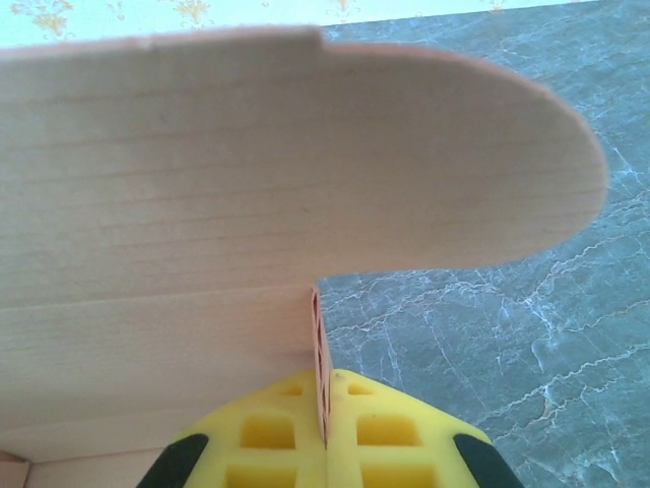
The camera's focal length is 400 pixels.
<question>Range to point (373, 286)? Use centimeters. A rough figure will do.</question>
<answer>Approximately 22 cm.</answer>
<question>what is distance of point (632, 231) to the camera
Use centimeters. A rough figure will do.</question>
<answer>Approximately 22 cm.</answer>
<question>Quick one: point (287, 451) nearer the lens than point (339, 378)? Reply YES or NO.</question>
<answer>YES.</answer>
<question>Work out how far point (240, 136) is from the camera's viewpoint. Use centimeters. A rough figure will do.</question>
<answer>Approximately 4 cm.</answer>
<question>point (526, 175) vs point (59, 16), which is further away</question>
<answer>Point (59, 16).</answer>
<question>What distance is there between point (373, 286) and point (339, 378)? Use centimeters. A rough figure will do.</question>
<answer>Approximately 13 cm.</answer>
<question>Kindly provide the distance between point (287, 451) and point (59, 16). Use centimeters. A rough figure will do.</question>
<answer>Approximately 48 cm.</answer>
